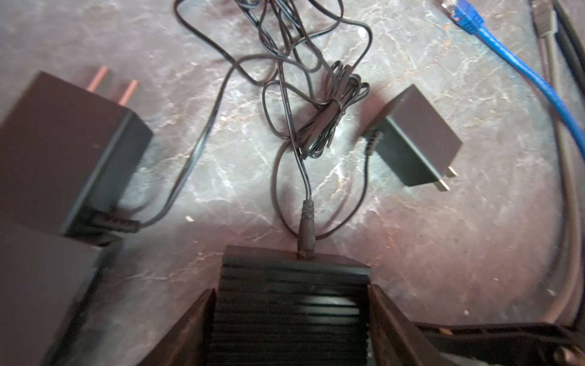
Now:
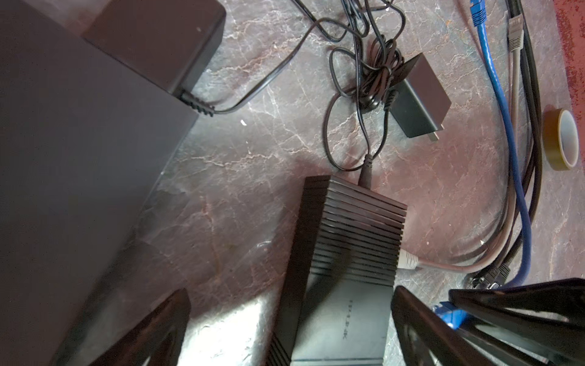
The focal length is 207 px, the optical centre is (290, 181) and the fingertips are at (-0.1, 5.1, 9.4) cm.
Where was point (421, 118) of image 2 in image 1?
[418, 163]
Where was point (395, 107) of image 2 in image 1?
[384, 151]
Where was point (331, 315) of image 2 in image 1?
out of view
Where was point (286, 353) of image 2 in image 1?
out of view
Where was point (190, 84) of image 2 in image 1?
[111, 196]
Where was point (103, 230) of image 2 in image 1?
out of view
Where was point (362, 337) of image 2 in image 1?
out of view
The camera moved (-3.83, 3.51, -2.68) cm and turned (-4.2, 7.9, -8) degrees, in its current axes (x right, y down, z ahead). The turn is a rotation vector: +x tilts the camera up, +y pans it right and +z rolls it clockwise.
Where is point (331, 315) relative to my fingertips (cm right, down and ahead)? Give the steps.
Match in image 1: out of view, so can't triangulate
Depth by eye ≈ 11.4 cm
Right of the camera ≈ 2.3 cm
Down from the camera ≈ 6.9 cm
Offset = (right, down, depth) - fingertips = (2.3, 6.9, 11.4) - (-0.1, 5.1, 9.4) = (2.4, 1.8, 2.0) cm
Between the fingers? no
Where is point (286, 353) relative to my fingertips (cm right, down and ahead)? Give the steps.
Match in image 1: out of view, so can't triangulate
Depth by eye ≈ 10.7 cm
Right of the camera ≈ -0.2 cm
Down from the camera ≈ 8.3 cm
Offset = (right, down, depth) - fingertips = (-0.2, 8.3, 10.7) - (-0.1, 5.1, 9.4) = (-0.1, 3.2, 1.3) cm
Between the fingers? no
